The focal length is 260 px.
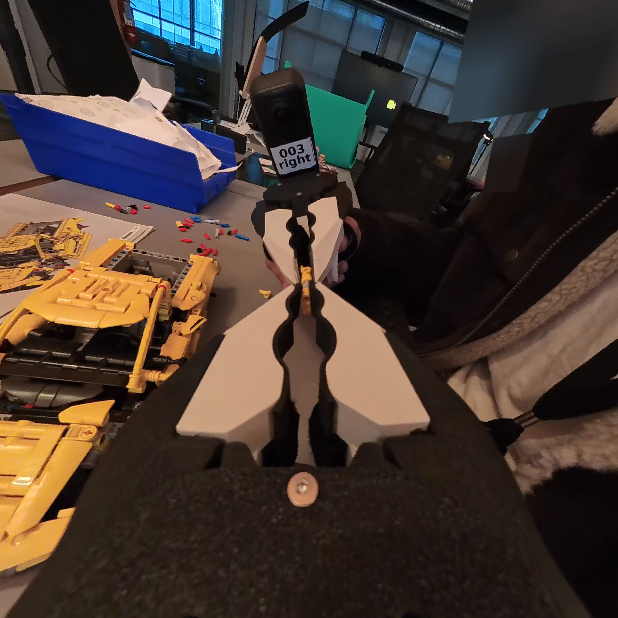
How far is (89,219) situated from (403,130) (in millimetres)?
1283

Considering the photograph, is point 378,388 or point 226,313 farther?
point 226,313

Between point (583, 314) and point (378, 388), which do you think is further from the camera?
point (583, 314)

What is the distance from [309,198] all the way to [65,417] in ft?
0.751

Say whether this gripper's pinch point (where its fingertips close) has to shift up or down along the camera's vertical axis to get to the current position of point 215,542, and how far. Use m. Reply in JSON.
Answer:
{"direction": "down", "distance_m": 0.053}

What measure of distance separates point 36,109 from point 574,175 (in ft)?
2.152

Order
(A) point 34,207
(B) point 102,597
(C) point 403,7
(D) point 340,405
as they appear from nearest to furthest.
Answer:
1. (B) point 102,597
2. (D) point 340,405
3. (A) point 34,207
4. (C) point 403,7

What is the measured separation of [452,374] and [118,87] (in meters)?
1.603

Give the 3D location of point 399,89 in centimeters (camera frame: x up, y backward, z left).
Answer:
(393.5, -465.2, -162.0)

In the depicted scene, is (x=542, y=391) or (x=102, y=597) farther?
(x=542, y=391)

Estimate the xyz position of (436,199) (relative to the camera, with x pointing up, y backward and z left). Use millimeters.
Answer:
(434, -1031, -507)

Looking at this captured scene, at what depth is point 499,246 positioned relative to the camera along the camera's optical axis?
0.855 ft

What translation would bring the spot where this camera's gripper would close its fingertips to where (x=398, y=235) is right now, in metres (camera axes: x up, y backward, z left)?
(0.075, -0.164, -0.110)

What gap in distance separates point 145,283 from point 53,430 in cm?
10.8

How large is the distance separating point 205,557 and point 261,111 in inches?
10.45

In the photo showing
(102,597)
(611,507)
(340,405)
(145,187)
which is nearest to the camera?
(102,597)

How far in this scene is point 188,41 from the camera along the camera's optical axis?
4682 millimetres

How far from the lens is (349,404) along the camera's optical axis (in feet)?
0.230

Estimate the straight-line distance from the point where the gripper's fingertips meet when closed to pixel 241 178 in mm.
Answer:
680

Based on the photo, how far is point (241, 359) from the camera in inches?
3.31

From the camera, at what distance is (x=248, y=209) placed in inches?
21.81

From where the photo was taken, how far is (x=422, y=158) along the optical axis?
1.091 metres

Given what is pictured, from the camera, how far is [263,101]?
0.676 ft

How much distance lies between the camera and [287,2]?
481.8 centimetres

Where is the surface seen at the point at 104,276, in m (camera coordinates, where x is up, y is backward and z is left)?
(0.025, -0.199, 0.157)

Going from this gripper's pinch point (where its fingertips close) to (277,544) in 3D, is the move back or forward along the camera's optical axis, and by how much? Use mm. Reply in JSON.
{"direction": "back", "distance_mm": 110}

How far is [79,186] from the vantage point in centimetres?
43.9
